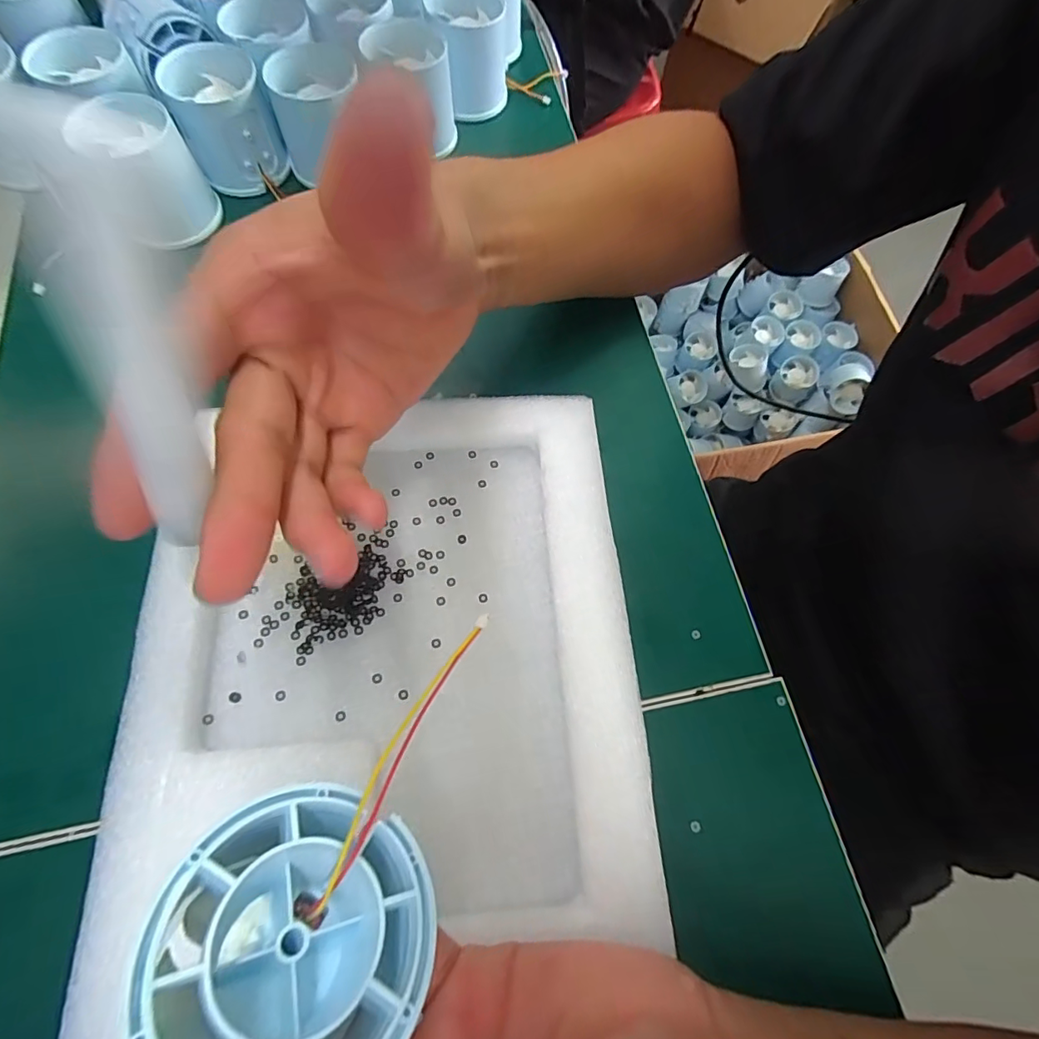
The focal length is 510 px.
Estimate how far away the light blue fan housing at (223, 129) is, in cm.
30.1
